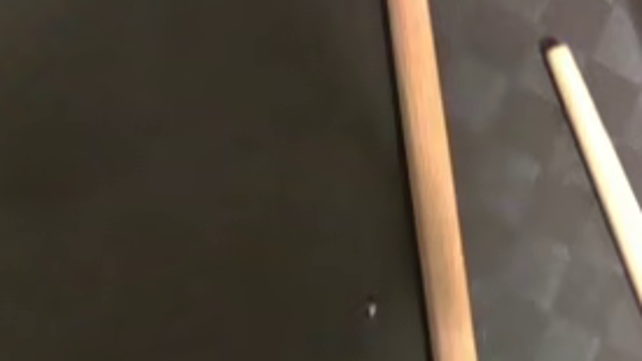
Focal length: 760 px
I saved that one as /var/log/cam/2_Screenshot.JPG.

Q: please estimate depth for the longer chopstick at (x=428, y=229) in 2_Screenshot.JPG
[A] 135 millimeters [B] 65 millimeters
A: A
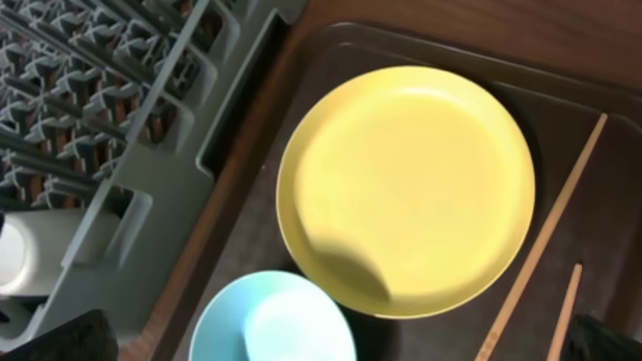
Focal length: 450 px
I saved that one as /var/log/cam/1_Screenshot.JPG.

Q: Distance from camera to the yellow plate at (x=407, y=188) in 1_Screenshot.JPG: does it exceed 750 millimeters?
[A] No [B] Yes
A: A
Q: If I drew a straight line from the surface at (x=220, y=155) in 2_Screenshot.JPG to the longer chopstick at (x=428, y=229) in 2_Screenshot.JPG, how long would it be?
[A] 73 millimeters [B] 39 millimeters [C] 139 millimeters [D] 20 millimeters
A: B
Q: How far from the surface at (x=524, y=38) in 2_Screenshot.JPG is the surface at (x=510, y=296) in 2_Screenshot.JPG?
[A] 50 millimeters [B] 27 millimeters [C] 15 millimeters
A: A
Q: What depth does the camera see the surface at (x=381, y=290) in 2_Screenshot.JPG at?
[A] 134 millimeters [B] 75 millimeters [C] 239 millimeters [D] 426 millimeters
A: A
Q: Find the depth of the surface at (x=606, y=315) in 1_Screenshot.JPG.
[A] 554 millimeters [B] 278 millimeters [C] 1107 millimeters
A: B
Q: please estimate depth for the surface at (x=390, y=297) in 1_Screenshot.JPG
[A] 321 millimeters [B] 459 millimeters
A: A
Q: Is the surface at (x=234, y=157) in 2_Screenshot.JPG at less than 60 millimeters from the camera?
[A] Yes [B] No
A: B
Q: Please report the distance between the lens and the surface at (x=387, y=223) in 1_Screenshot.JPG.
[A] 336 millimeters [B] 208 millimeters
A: A
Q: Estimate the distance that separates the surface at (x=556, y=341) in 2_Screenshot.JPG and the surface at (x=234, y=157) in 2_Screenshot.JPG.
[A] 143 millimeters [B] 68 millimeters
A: B
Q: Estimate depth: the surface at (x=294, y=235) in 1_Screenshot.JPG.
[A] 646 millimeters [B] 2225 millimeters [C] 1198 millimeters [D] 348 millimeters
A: D
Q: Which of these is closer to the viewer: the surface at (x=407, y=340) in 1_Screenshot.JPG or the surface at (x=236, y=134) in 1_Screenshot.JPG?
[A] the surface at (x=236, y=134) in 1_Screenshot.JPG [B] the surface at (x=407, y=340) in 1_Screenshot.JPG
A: B
